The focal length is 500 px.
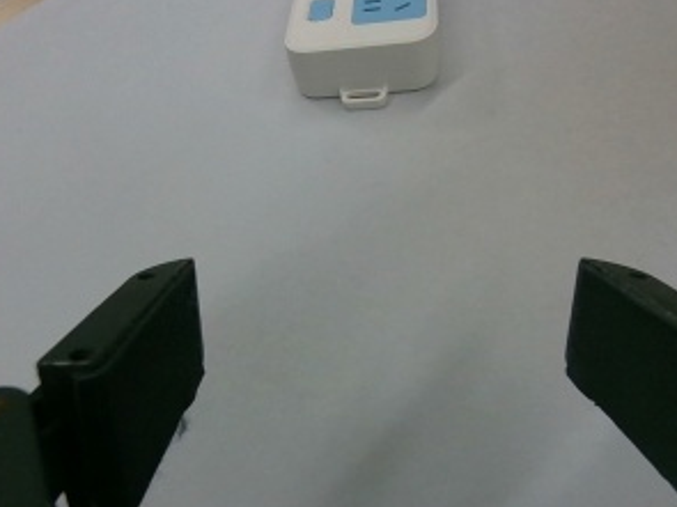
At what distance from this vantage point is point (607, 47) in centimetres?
23.5

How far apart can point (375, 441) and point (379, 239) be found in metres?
0.076

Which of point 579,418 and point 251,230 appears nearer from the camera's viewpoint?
point 579,418

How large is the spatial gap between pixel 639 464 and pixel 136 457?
13.5 cm

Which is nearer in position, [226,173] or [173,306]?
[173,306]

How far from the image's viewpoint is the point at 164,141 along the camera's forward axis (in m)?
0.250

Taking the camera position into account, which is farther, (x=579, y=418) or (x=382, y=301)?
(x=382, y=301)

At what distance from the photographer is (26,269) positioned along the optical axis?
217 mm

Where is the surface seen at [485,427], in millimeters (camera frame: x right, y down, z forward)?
(45, 53, 150)

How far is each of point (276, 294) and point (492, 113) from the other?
12.6 cm

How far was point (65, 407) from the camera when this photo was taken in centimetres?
6.8

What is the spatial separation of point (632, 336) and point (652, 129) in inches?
6.54

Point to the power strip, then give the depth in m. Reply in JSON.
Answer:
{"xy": [361, 35], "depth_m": 0.224}

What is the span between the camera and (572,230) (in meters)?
0.183

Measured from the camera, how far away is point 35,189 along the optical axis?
246 mm

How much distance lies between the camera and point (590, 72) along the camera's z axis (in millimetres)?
227

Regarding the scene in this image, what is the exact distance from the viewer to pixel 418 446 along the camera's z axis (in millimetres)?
151

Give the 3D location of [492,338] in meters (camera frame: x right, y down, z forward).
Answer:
(0.051, 0.028, 0.165)
